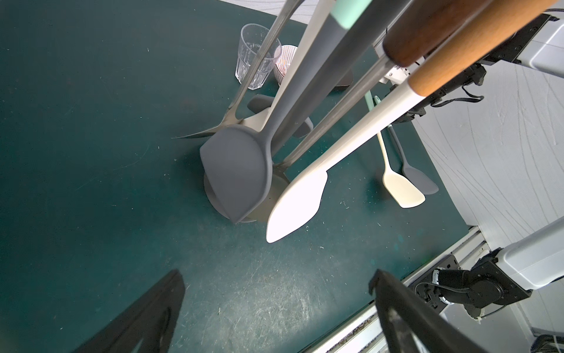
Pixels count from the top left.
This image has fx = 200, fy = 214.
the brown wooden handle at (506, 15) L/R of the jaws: right
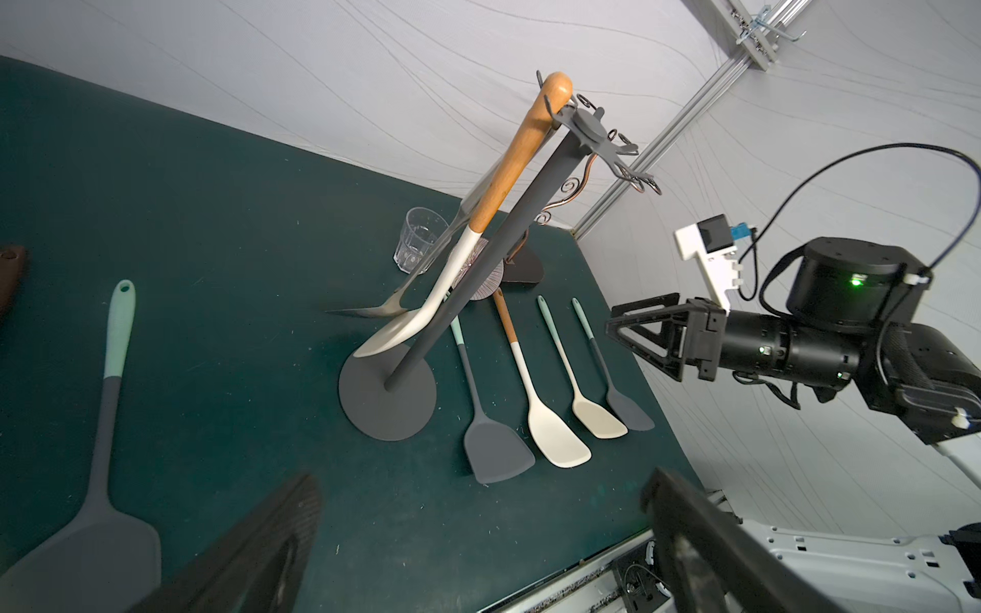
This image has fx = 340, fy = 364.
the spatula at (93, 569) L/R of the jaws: left
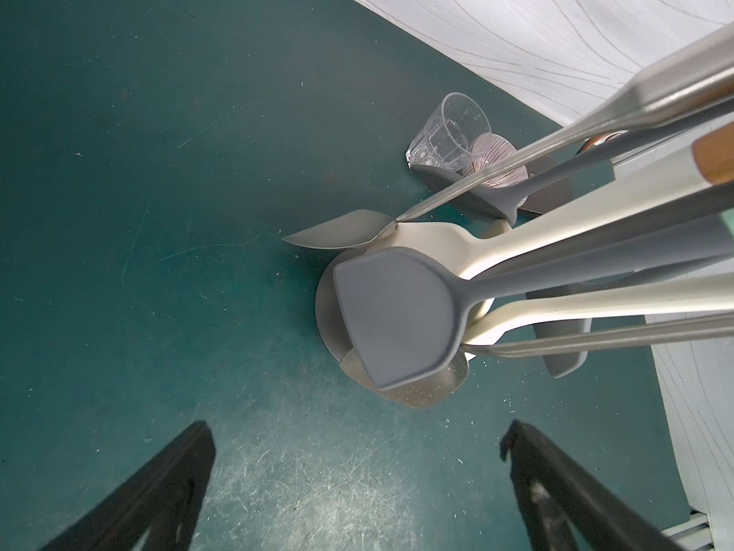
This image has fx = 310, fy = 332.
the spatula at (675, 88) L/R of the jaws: right
